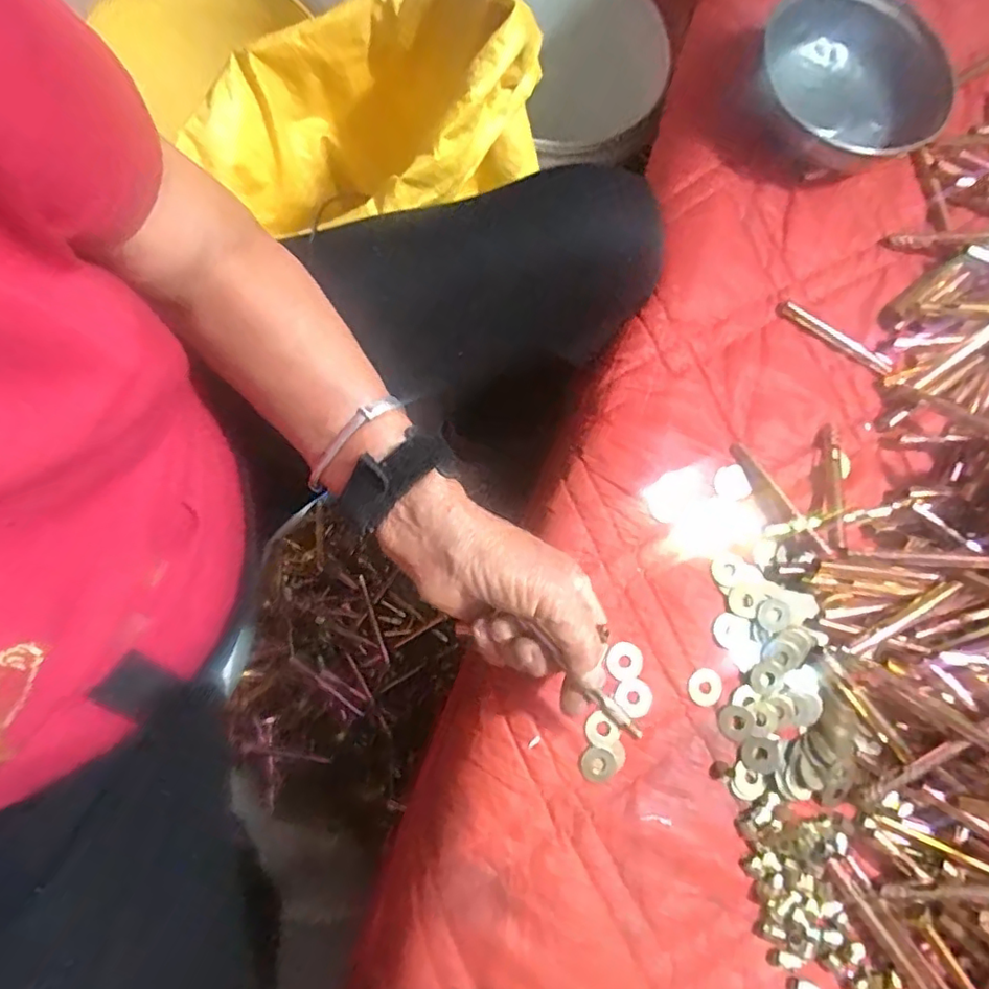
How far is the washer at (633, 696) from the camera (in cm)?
38.5
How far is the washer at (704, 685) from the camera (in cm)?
39.4
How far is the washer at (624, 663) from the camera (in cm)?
39.0
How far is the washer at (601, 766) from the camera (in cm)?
37.3
